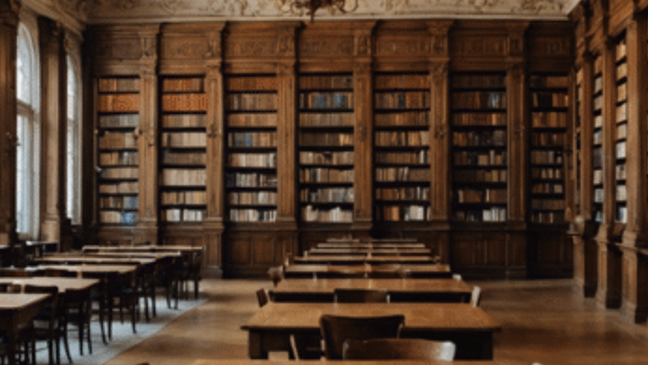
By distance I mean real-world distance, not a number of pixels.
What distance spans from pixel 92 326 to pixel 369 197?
18.6ft

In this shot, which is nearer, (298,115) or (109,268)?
(109,268)

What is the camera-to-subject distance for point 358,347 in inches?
126

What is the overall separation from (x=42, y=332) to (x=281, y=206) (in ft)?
24.4

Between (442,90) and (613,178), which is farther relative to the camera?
(442,90)

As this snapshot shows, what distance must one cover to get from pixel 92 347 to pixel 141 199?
6.27 m

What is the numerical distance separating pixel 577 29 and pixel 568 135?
1.59m

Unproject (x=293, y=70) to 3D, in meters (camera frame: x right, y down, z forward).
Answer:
(-0.48, -1.73, 13.24)

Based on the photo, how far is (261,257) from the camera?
1332 cm

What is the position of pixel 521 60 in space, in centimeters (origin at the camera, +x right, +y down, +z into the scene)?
(295, -183, 1310)

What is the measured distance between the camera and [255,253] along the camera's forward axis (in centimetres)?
1332

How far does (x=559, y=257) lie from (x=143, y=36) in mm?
7231

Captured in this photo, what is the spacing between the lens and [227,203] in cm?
1339

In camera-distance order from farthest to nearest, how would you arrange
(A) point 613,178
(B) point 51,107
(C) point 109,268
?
1. (B) point 51,107
2. (A) point 613,178
3. (C) point 109,268

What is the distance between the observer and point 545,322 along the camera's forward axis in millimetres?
8876

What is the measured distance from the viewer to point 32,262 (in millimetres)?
10130

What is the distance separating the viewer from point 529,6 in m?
13.2

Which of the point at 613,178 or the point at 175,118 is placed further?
the point at 175,118

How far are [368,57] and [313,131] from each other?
1418 millimetres

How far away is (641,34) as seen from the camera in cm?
899

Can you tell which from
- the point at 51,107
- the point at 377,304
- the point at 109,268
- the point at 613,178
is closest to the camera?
the point at 377,304

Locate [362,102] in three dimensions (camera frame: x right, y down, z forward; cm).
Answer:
(58, -124, 1323)

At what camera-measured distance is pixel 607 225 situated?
10059 millimetres
